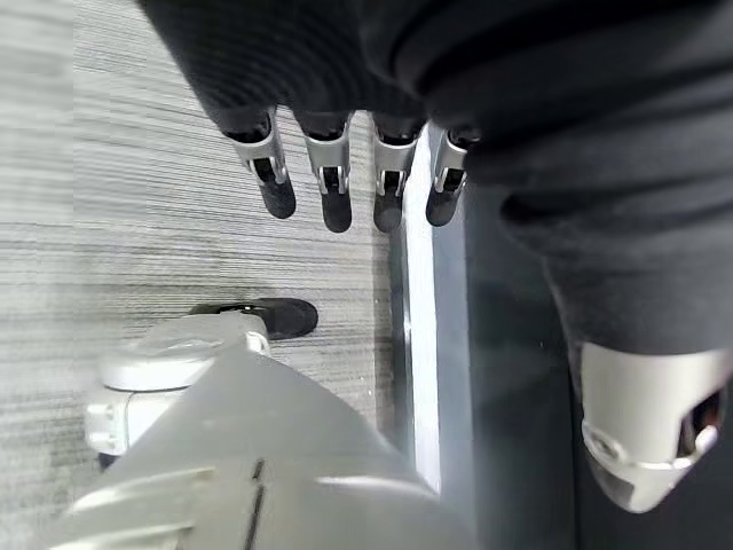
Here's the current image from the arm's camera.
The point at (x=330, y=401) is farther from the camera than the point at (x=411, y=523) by seven centimetres.
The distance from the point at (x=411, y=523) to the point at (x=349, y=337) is fifty-four centimetres.
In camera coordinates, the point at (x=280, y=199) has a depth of sixteen centimetres.
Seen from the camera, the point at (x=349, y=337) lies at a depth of sixty-one centimetres.
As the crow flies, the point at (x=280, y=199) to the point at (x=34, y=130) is fifty centimetres.
